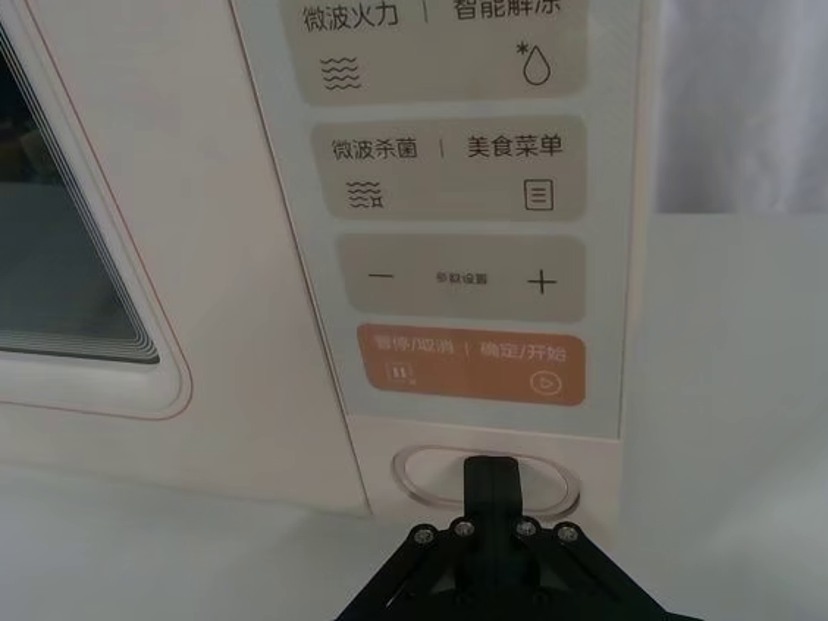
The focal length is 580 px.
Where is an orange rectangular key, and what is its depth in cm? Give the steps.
Position in the image: (473, 364)
Edges: (361, 355), (585, 372)
Span in the image = √((585 - 361)² + (372 - 355)²) = 225 px
True span ≈ 5.9 cm
Distance from the camera = focal length · true span / span in the image = 580 · 5.9 / 225 = 15.2 cm
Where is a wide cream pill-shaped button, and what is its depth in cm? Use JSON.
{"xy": [435, 474], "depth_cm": 17.7}
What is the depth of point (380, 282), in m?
0.142
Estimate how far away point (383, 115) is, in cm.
11.8
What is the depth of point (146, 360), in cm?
18.6
